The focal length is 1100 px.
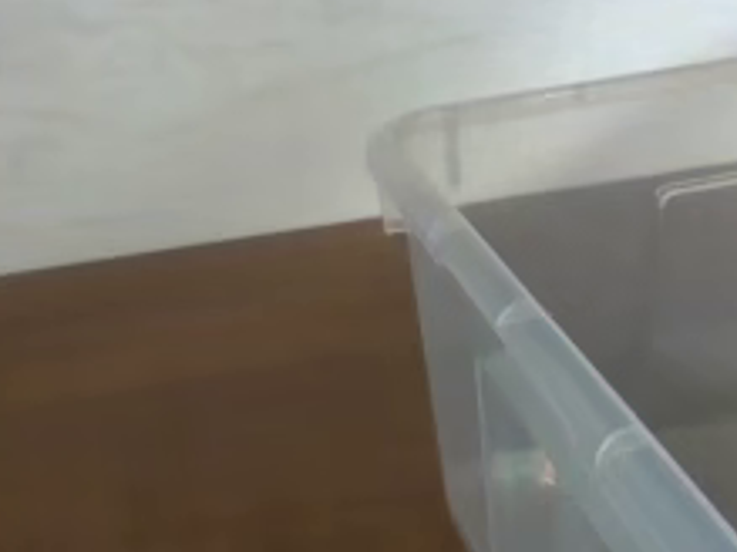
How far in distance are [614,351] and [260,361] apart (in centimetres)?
17.0

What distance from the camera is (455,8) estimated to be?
608 millimetres

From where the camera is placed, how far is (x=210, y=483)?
1.368 feet

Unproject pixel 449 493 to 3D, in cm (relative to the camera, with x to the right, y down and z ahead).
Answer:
(2.7, 7.6, 38.3)

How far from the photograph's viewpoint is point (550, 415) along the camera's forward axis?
0.684 feet

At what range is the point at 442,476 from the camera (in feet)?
1.346

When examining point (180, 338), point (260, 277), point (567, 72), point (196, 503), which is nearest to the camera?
point (196, 503)

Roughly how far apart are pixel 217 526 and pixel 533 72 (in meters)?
0.344

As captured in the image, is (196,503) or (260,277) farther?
(260,277)

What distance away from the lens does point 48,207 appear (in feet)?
1.997

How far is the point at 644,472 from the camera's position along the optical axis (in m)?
0.184

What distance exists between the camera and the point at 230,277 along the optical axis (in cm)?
58.7

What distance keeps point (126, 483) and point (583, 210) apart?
0.200 meters

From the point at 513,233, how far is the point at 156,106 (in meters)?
0.290

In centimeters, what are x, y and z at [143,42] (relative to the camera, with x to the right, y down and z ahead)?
(-12.1, -12.4, 58.5)

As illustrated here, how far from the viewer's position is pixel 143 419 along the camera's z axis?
1.515 ft

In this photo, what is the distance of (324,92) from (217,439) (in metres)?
0.240

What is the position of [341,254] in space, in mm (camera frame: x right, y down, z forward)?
(-16, -11, 603)

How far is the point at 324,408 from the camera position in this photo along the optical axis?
18.11 inches

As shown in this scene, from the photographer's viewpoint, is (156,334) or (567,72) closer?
(156,334)

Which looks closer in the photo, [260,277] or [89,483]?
[89,483]

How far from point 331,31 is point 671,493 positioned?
0.459 metres

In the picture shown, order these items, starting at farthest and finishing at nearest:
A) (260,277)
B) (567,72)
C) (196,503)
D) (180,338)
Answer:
1. (567,72)
2. (260,277)
3. (180,338)
4. (196,503)
